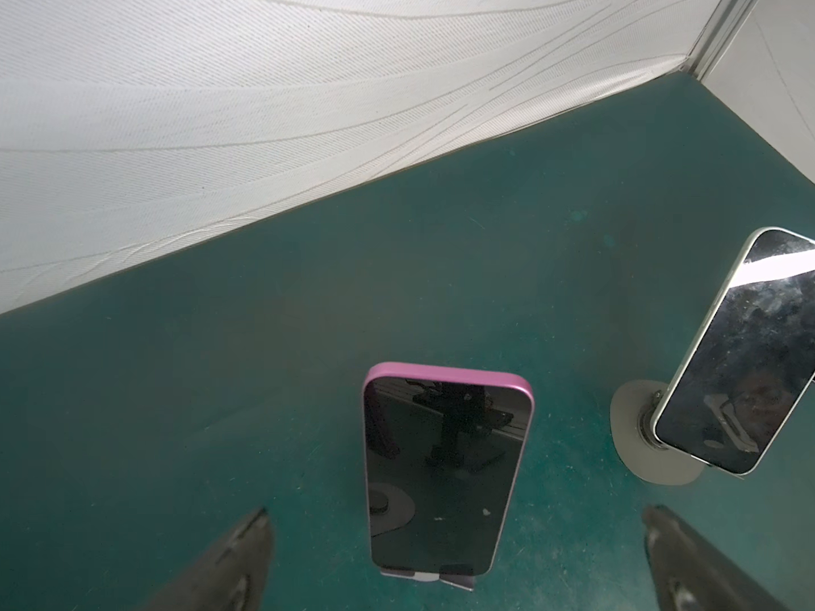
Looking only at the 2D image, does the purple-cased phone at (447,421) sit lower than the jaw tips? no
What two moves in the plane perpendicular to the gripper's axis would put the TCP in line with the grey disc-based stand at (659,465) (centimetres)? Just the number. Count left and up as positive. [-16.5, -15.6]
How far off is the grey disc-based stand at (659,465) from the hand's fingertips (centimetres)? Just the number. 28.2
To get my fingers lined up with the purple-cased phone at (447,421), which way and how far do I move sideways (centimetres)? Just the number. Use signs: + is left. 0.5
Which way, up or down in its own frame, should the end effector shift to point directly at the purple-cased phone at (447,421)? down
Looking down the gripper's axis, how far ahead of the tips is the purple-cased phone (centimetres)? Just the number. 6.3
